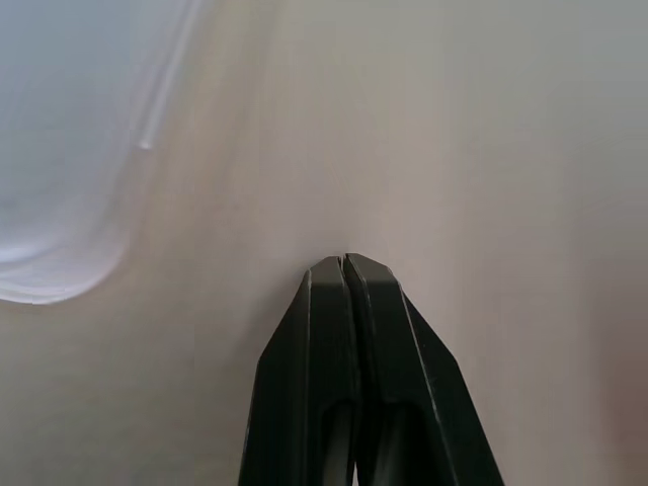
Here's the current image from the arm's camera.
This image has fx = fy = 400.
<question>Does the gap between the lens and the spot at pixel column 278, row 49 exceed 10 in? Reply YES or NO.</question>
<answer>NO.</answer>
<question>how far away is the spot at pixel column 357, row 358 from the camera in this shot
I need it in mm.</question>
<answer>63 mm.</answer>
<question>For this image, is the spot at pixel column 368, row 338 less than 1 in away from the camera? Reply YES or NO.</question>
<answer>NO.</answer>
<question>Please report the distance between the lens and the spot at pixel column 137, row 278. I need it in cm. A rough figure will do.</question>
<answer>9 cm.</answer>
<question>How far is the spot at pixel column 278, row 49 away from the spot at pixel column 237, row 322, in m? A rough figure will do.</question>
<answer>0.09 m.</answer>
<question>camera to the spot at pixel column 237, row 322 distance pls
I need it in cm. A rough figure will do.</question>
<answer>9 cm.</answer>
